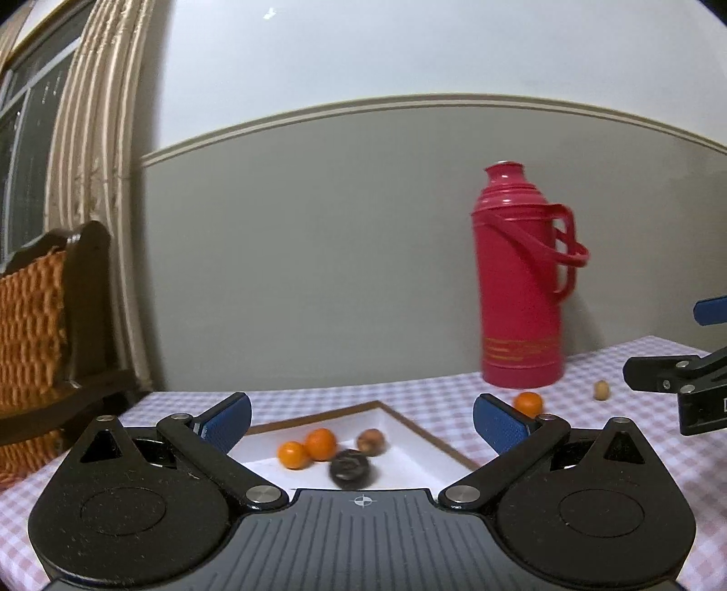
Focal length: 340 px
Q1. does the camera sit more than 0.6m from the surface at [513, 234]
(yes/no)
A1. no

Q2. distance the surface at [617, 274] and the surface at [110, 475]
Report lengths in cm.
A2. approx 83.7cm

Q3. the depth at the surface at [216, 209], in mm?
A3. The camera is 637mm from the surface at [216, 209].

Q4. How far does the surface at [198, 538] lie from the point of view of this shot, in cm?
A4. 4.4cm from the camera.

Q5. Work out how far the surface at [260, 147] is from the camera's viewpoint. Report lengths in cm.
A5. About 61.8cm from the camera.

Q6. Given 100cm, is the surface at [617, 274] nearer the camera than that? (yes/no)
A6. yes

